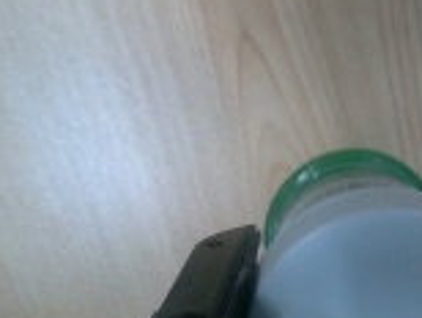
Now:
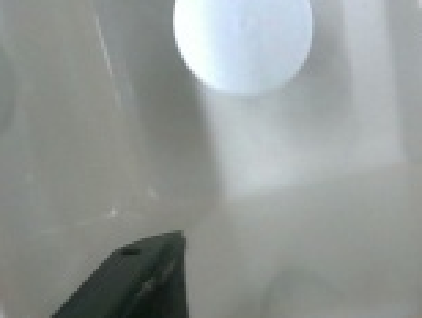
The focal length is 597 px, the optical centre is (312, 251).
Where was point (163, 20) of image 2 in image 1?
out of view
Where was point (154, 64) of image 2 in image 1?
out of view
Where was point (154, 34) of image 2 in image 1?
out of view
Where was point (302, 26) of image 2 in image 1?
out of view
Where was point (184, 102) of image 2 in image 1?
out of view
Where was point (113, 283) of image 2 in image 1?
on the gripper
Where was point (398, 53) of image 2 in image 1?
out of view
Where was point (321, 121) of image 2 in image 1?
out of view
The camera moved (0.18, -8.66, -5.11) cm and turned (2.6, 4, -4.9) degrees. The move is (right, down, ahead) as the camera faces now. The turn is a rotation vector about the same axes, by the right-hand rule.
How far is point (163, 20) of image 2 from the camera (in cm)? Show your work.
In image 1: out of view, so can't triangulate
Depth by eye ≈ 21.7 cm
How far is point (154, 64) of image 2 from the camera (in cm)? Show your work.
In image 1: out of view, so can't triangulate
Depth by eye ≈ 22.1 cm
